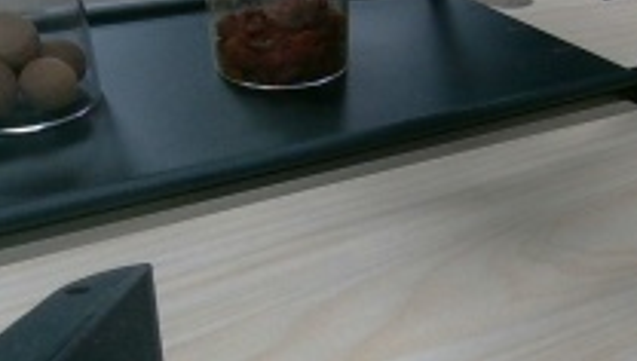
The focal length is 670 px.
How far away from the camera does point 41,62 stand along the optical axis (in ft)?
0.89

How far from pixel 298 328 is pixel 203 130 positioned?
0.12 meters

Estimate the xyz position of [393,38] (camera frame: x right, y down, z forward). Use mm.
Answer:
(42, -78, 372)

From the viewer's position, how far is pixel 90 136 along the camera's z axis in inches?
10.82

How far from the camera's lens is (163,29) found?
0.39 metres

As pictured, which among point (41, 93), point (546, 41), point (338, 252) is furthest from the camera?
point (546, 41)

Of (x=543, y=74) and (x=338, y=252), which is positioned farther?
(x=543, y=74)

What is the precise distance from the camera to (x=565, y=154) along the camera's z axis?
273 millimetres

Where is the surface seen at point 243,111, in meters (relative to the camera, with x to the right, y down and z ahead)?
(-0.031, -0.029, 0.294)

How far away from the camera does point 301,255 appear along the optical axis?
217mm

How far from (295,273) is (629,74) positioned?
0.20 m

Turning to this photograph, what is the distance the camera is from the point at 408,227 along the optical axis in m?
0.23

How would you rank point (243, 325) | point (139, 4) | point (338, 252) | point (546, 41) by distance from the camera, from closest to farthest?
point (243, 325) < point (338, 252) < point (546, 41) < point (139, 4)

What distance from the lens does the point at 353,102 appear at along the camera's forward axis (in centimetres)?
30.1

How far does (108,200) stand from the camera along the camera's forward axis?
22.8 centimetres

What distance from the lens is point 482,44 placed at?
0.36 meters

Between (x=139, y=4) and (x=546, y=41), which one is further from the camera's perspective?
(x=139, y=4)

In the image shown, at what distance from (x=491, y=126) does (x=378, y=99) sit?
0.172 ft

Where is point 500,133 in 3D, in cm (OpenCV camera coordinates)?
(8.2, -2.1, 29.2)

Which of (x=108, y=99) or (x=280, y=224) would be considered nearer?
(x=280, y=224)

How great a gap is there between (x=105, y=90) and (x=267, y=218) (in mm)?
120

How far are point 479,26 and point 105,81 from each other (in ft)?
0.68

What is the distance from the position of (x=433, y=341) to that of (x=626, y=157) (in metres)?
0.14
